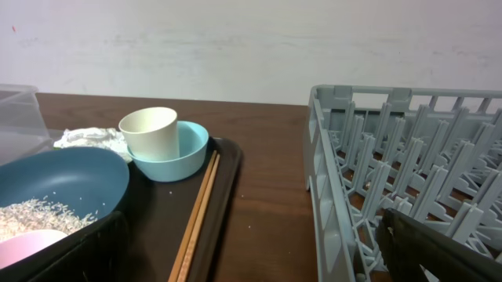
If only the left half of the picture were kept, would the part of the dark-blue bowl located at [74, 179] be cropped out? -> No.
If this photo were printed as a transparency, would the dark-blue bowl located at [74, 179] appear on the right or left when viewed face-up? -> Left.
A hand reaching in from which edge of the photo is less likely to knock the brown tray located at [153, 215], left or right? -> Right.
